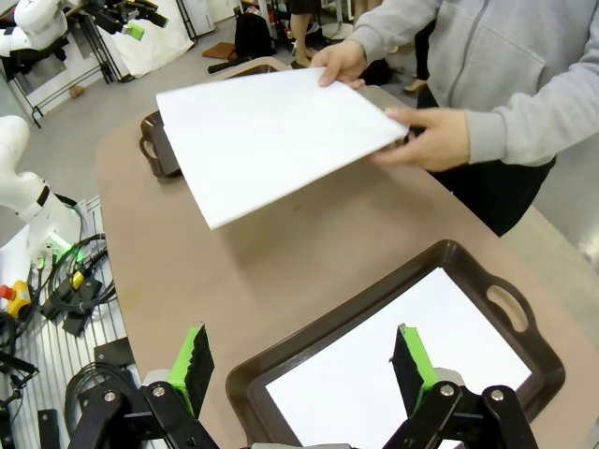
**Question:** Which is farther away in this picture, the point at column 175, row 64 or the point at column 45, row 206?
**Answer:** point at column 175, row 64

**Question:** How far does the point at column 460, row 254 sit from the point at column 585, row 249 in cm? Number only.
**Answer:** 152.3

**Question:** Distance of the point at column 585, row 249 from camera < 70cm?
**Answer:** No

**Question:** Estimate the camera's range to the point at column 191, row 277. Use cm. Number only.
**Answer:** 53.4

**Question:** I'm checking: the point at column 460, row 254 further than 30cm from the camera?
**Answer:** Yes

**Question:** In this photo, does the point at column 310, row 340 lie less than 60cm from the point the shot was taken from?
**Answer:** Yes

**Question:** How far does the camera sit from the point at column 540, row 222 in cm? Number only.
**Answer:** 145.9

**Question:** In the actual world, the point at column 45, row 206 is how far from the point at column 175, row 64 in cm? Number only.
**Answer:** 307.7

